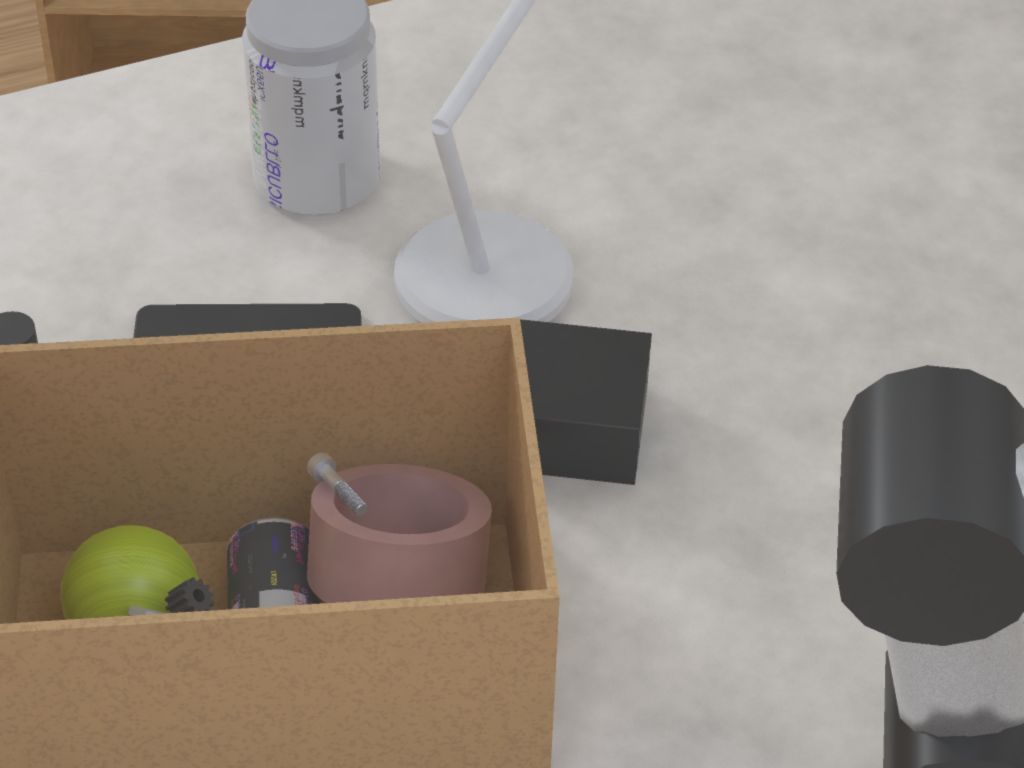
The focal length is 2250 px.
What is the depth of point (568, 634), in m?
1.308
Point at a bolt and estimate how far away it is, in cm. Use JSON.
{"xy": [327, 473], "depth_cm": 126.2}
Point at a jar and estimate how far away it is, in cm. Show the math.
Location: (312, 103)
Edges: (248, 108), (377, 104)
Span in the image = sqrt((377 - 248)^2 + (108 - 104)^2) = 129 px
Physical span: about 8.7 cm
Depth = focal length * physical span / span in the image = 2250 * 8.7 / 129 = 151.7 cm
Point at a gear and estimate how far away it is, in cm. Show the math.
Location: (190, 597)
Edges: (167, 596), (213, 593)
Span in the image = sqrt((213 - 167)^2 + (596 - 593)^2) = 46 px
Physical span: about 2.5 cm
Depth = focal length * physical span / span in the image = 2250 * 2.5 / 46 = 122.3 cm
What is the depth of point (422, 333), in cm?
124.2
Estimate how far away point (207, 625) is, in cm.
109.8
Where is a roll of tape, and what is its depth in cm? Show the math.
Location: (393, 558)
Edges: (309, 533), (489, 533)
Span in the image = 489 - 309 = 180 px
Physical span: about 9.9 cm
Depth = focal length * physical span / span in the image = 2250 * 9.9 / 180 = 123.8 cm
